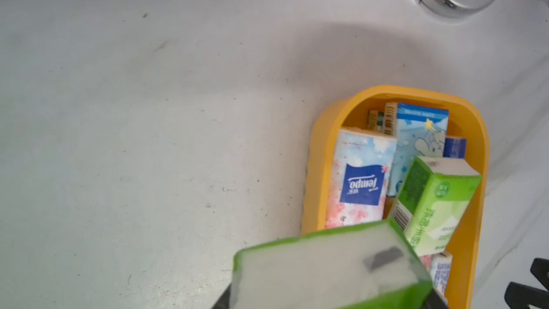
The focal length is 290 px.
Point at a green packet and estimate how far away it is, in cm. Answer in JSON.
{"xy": [440, 184], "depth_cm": 20.7}
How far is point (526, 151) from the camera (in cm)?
39.5
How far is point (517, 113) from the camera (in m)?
0.377
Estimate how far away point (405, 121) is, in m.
0.230
